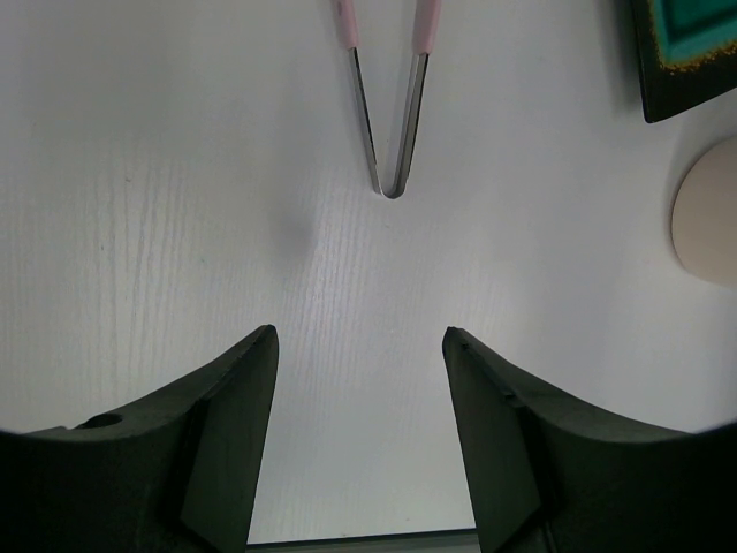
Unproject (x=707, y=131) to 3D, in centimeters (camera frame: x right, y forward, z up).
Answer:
(25.1, 33.0, 11.0)

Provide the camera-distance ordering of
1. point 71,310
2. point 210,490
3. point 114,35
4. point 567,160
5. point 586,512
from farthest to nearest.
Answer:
point 567,160, point 71,310, point 114,35, point 210,490, point 586,512

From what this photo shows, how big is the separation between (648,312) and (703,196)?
0.318ft

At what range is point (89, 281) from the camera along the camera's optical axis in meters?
0.243

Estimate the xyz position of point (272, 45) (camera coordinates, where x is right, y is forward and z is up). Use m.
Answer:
(-0.053, 0.240, 0.127)

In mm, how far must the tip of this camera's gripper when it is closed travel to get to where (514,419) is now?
71

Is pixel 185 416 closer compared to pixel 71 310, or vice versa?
pixel 185 416

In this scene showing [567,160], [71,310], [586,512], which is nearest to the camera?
[586,512]

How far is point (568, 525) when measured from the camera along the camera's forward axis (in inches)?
2.64

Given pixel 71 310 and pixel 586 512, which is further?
pixel 71 310

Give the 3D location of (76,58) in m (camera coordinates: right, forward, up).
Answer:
(-0.144, 0.218, 0.109)

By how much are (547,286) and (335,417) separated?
0.177 metres

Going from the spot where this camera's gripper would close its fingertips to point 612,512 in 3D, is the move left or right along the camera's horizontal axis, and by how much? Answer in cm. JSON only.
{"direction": "right", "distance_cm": 3.3}

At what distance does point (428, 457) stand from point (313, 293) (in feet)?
0.510

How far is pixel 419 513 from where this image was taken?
34.1 centimetres

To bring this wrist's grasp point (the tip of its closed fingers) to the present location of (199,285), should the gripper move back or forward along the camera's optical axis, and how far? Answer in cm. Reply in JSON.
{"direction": "forward", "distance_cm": 11.0}

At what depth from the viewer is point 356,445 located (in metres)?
0.312

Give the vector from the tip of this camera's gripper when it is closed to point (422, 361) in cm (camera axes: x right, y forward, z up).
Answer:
(3.8, 16.1, -3.6)

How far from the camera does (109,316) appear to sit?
0.250 meters

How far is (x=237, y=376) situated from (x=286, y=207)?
0.572 feet

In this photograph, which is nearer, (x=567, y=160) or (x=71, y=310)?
(x=71, y=310)

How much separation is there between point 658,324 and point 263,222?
0.319 metres

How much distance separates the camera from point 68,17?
0.214m

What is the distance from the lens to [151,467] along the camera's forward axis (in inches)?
2.38

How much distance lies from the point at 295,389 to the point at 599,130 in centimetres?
27.0

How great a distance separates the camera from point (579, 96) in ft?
0.970

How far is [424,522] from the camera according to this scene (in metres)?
0.344
